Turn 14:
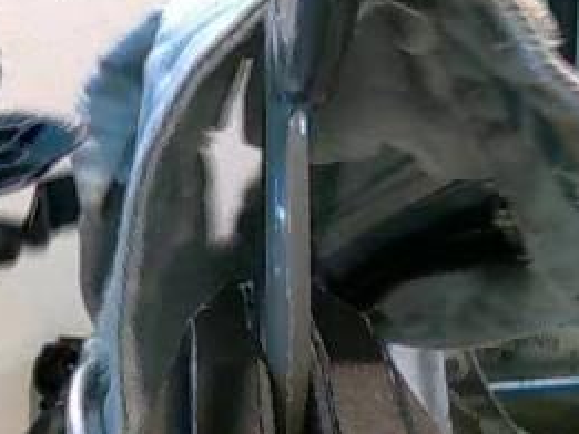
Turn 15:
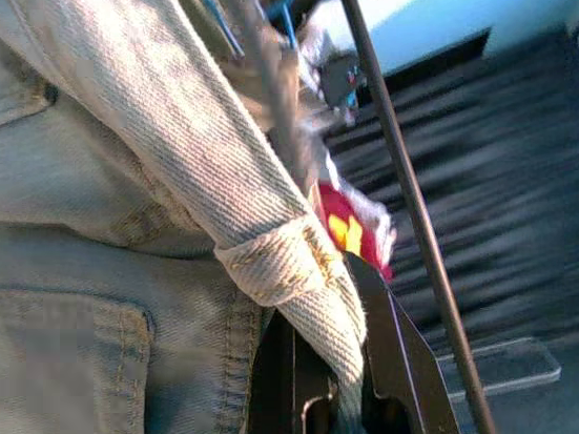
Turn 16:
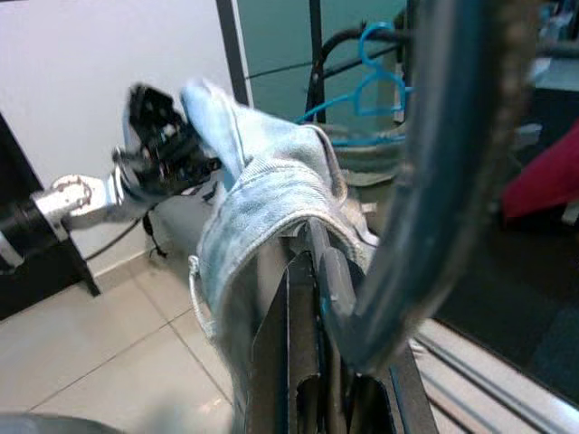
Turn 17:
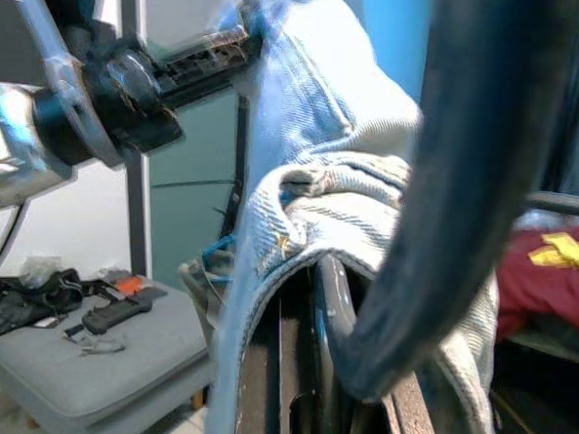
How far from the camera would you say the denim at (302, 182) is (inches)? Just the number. 4.1
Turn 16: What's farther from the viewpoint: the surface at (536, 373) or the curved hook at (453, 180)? surface at (536, 373)
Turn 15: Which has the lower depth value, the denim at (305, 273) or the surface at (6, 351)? denim at (305, 273)
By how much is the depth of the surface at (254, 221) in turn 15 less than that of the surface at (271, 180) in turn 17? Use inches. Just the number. 1.0
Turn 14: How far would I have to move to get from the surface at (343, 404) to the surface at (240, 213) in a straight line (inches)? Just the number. 1.7
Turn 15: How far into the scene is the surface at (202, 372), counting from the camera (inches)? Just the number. 3.7
